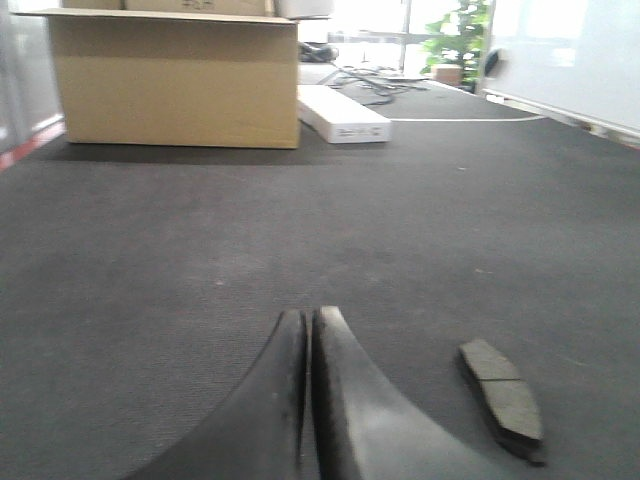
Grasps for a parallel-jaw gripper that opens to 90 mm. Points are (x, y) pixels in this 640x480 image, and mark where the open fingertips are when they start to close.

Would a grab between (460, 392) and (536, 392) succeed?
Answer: Yes

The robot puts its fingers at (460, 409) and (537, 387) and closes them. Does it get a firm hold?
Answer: Yes

